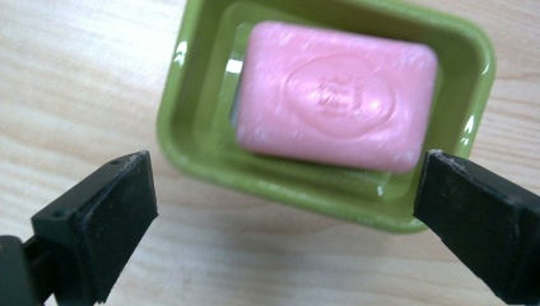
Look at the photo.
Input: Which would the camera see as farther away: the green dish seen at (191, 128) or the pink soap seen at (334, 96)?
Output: The green dish
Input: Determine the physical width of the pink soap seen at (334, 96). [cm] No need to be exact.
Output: 5 cm
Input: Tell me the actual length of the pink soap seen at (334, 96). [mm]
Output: 75 mm
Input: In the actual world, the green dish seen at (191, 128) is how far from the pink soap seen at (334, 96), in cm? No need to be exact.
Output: 7 cm
